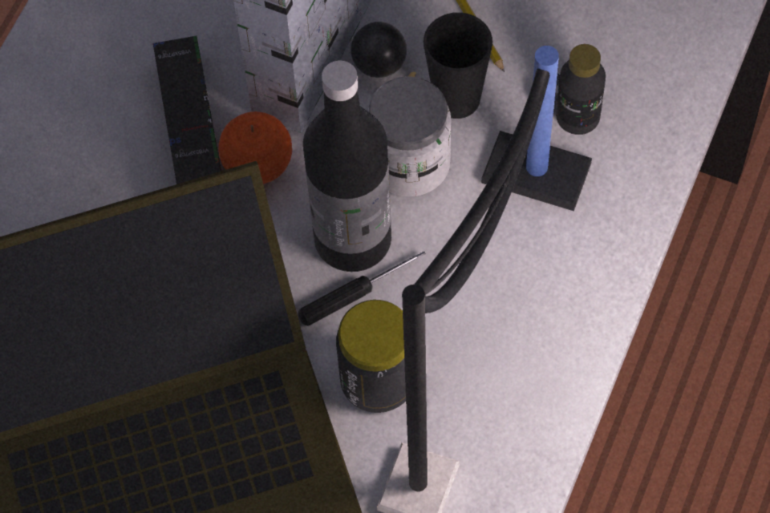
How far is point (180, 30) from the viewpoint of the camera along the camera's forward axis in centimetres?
211.3

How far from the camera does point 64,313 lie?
1.856 m

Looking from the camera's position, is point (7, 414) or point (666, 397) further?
point (666, 397)

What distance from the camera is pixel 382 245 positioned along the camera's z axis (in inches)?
77.43

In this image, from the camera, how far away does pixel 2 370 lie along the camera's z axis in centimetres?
186.7

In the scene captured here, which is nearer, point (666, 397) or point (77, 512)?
point (77, 512)

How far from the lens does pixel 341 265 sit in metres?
1.975

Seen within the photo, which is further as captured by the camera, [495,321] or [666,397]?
[666,397]

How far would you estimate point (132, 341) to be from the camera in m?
1.887

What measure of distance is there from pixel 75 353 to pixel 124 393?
65 millimetres

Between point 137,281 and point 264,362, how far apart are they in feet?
0.500

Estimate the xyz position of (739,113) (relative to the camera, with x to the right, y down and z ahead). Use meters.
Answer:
(0.448, -0.181, 2.585)

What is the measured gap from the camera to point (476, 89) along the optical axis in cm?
200.9

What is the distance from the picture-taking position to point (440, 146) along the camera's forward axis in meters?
1.951

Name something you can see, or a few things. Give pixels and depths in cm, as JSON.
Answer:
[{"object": "ball", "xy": [378, 50], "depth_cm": 203.5}, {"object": "bottle", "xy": [581, 90], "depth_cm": 197.5}]

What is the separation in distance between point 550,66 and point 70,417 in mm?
552

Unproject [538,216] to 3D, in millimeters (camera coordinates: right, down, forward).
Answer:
(151, -39, 2006)

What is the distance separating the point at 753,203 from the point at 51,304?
1.186 metres
